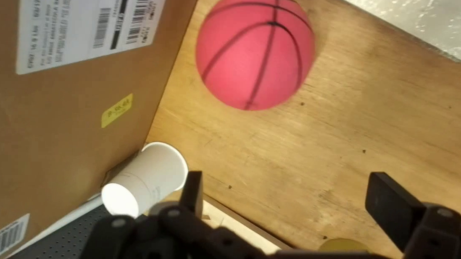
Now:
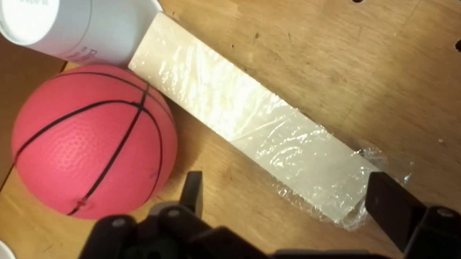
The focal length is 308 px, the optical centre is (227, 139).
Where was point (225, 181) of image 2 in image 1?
[370, 60]
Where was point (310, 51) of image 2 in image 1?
out of view
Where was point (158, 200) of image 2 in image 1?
[305, 87]
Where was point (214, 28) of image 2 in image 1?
out of view
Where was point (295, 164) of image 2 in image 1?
[449, 29]
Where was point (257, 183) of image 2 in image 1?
[401, 55]
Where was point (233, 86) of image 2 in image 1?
out of view
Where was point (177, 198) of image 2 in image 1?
[323, 83]
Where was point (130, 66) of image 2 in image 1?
out of view
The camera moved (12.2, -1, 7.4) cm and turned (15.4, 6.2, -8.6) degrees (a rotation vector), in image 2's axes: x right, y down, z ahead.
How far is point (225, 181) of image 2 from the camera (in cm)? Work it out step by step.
Match in image 1: (370, 60)
Lens distortion: small
Corrected for the turn = (370, 60) rotated by (-15.4, -6.2, 8.6) degrees = (332, 164)
Disparity in x = 332 - 225 = 107 px
Pixels from centre = 332 - 227 = 105 px
Depth = (focal length * move right - pixels from centre * move ahead) / disparity = (308 * 12.2 - 105 * 7.4) / 107 = (3757.6 - 777) / 107 = 2980.6 / 107 = 27.9 cm
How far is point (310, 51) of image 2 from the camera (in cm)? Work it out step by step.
Match in image 1: out of view, so can't triangulate
Depth by eye: about 24.9 cm
